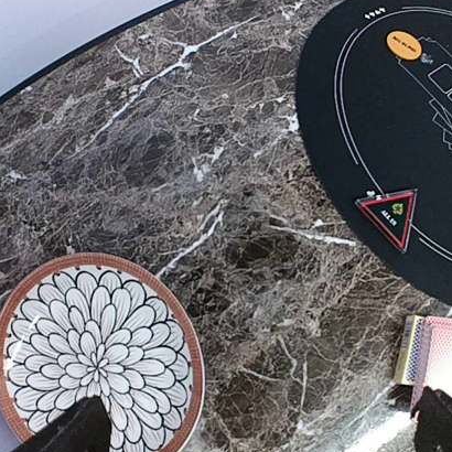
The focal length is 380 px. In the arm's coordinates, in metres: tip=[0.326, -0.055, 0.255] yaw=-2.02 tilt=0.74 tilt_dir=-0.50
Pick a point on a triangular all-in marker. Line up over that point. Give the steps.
Triangular all-in marker: at (389, 212)
Where the gripper would land: (247, 367)
Gap right in the picture ≈ 0.144 m
Gap up in the picture ≈ 0.145 m
Picture right, in the arm's axes = (cos(yaw), sin(yaw)) = (cos(-2.02), sin(-2.02)) = (-0.434, -0.901)
Picture up, in the arm's axes = (-sin(yaw), cos(yaw)) = (0.901, -0.434)
Move = gap right × picture right + gap up × picture up = 0.144 × (-0.434, -0.901) + 0.145 × (0.901, -0.434) = (0.068, -0.193) m
Goal = tip + move = (0.326, -0.055) + (0.068, -0.193) = (0.394, -0.248) m
Length of the move = √(0.068² + (-0.193)²) = 0.205 m
Lined up before moving (within 0.02 m)? 0.205 ≥ 0.02, so no
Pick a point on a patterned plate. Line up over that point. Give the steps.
Patterned plate: at (90, 325)
Where the gripper would land: (247, 367)
Gap right in the picture ≈ -0.145 m
Gap up in the picture ≈ 0.033 m
Picture right, in the arm's axes = (cos(yaw), sin(yaw)) = (cos(-2.02), sin(-2.02)) = (-0.434, -0.901)
Picture up, in the arm's axes = (-sin(yaw), cos(yaw)) = (0.901, -0.434)
Move = gap right × picture right + gap up × picture up = -0.145 × (-0.434, -0.901) + 0.033 × (0.901, -0.434) = (0.093, 0.116) m
Goal = tip + move = (0.326, -0.055) + (0.093, 0.116) = (0.419, 0.061) m
Length of the move = √(0.093² + 0.116²) = 0.149 m
Lined up before moving (within 0.02 m)? 0.149 ≥ 0.02, so no
